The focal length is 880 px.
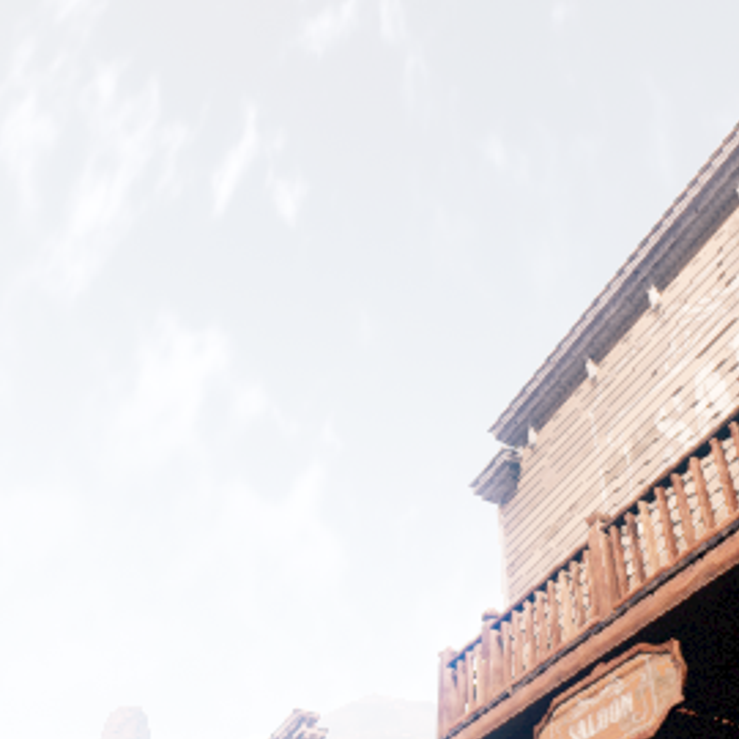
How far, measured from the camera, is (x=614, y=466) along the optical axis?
45.0ft

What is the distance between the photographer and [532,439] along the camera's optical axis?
16378 mm

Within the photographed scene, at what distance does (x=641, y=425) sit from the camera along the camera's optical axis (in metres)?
13.4

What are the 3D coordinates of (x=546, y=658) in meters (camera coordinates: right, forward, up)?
(1.44, 7.64, -2.48)

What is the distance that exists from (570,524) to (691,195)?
17.1 ft

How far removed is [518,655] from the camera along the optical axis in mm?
8153

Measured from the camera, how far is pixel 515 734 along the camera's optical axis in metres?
8.32

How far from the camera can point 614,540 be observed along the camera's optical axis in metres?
7.28

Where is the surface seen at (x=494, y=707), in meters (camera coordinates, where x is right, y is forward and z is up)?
(1.05, 7.91, -3.04)

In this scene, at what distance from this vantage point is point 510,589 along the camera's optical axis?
1556 centimetres

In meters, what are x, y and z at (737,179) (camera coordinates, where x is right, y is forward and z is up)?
(4.87, 12.88, 2.53)

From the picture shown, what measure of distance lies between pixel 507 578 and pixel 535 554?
3.01ft

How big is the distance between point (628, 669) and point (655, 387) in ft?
25.0

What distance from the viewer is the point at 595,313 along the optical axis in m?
15.1

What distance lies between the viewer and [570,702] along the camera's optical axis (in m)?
6.84

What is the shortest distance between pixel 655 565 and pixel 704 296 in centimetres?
711
